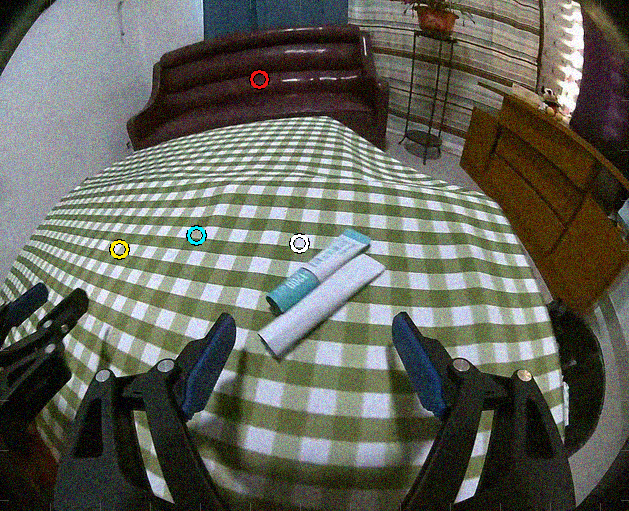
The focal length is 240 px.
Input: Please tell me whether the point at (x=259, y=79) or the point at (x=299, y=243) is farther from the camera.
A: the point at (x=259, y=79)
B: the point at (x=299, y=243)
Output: A
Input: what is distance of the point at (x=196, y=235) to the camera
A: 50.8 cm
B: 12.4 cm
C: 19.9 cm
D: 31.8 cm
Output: C
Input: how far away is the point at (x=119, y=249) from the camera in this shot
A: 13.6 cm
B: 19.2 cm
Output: B
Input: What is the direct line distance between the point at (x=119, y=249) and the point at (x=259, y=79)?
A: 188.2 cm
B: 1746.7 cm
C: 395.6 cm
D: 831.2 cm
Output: A
